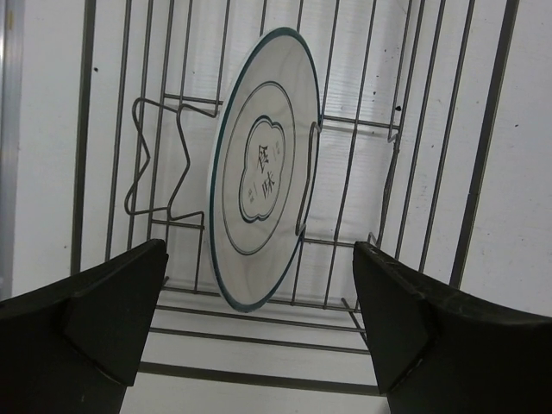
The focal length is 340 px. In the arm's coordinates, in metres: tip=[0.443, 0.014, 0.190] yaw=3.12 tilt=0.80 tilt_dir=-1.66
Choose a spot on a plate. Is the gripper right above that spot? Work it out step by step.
Plate: pixel (260, 173)
Where the gripper would land: (254, 225)
Gap right in the picture ≈ 0.004 m
Gap up in the picture ≈ 0.034 m
Picture right, in the arm's axes = (cos(yaw), sin(yaw)) = (cos(3.12), sin(3.12)) = (-1.000, 0.022)
Picture up, in the arm's axes = (-sin(yaw), cos(yaw)) = (-0.022, -1.000)
Move = gap right × picture right + gap up × picture up = 0.004 × (-1.000, 0.022) + 0.034 × (-0.022, -1.000) = (-0.005, -0.034) m
New position = tip + move = (0.443, 0.014) + (-0.005, -0.034) = (0.438, -0.020) m
Distance to move = √((-0.005)² + (-0.034)²) = 0.034 m
Lined up (within 0.02 m)? 0.034 ≥ 0.02, so no
